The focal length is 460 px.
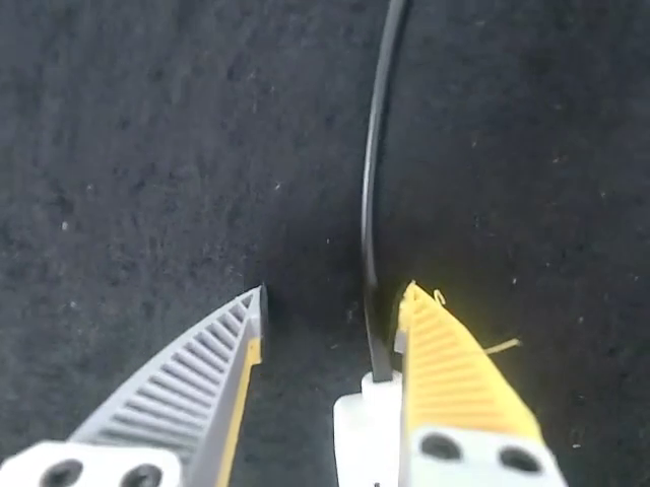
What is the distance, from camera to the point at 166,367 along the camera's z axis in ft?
0.307

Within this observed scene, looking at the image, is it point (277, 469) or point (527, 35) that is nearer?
point (527, 35)

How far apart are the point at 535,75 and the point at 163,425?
107 millimetres

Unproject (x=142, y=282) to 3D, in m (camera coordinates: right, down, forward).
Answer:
(-0.042, 0.011, 0.113)

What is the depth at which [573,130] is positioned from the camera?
0.111m

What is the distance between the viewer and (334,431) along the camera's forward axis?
0.404ft

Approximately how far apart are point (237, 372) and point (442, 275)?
2.26 inches

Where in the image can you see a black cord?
[371,183]

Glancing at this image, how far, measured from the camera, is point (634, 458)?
0.147 meters

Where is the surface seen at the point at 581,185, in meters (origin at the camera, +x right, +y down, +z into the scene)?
(0.067, -0.013, 0.115)

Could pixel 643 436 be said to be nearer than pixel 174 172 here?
No

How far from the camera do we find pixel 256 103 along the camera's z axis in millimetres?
102

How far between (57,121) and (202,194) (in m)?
0.034

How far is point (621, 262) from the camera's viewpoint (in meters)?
0.123

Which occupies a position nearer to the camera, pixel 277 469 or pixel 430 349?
pixel 430 349

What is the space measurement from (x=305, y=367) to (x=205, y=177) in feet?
0.188

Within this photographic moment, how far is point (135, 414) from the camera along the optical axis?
8.2 centimetres

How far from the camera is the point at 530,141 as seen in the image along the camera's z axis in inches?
4.35
